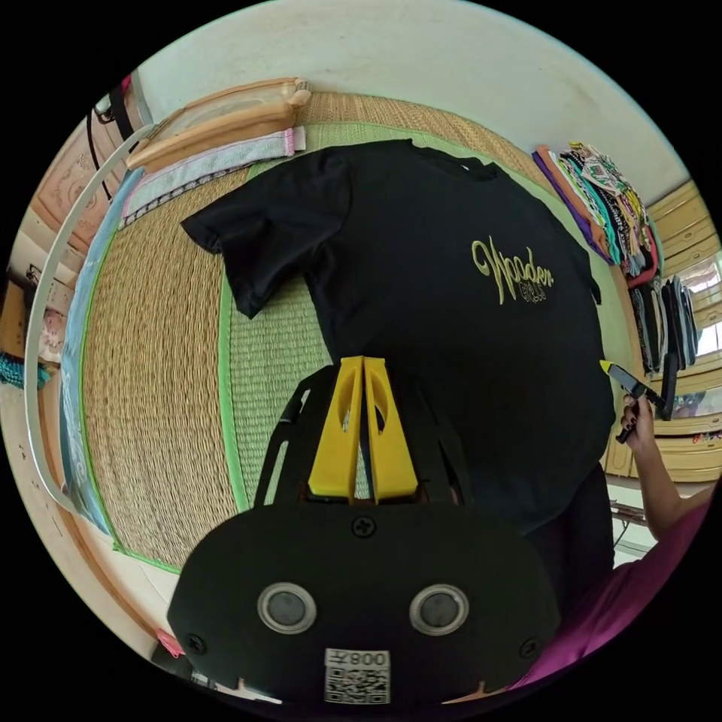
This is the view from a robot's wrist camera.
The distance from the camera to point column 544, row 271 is 36.8 cm.
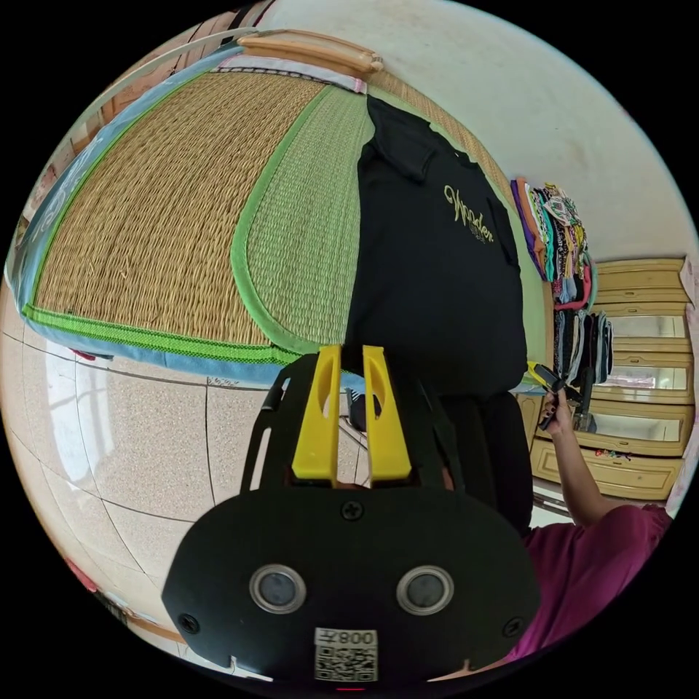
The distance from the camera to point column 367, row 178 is 29.3 cm.
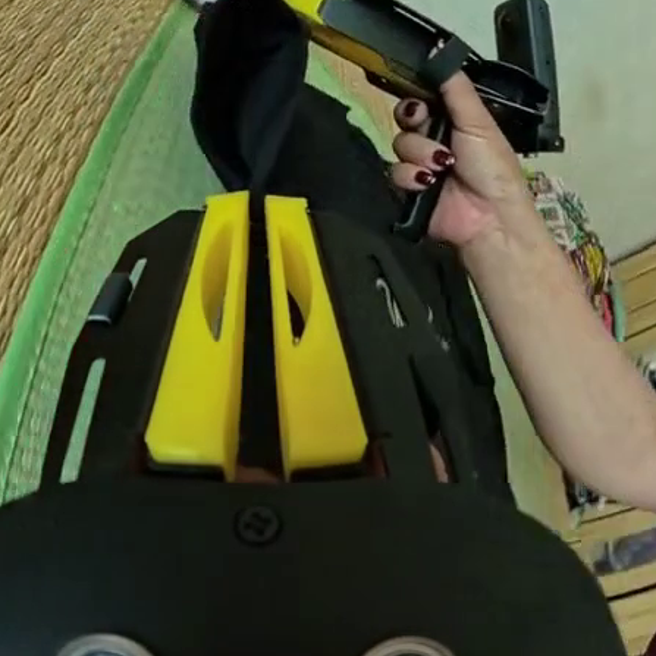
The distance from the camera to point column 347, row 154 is 61.7 cm.
